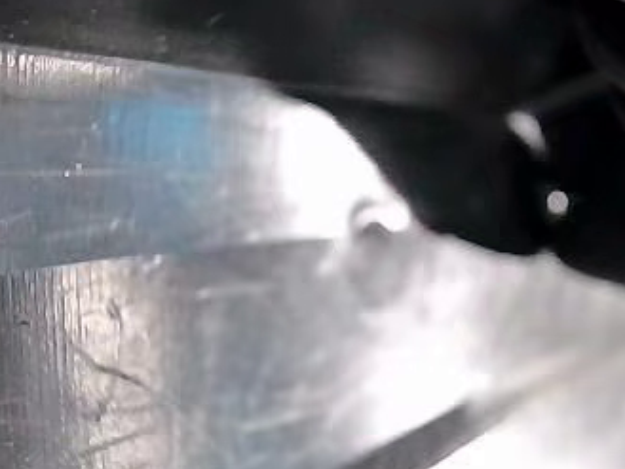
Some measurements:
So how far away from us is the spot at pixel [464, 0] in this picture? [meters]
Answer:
0.07 m.
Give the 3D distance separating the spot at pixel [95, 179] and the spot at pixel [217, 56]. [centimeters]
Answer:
2 cm.
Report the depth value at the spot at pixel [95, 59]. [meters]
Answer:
0.07 m.
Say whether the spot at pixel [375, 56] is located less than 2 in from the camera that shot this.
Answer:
No.
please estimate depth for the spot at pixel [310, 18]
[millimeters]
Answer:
68 mm.
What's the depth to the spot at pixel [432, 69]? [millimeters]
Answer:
82 mm.
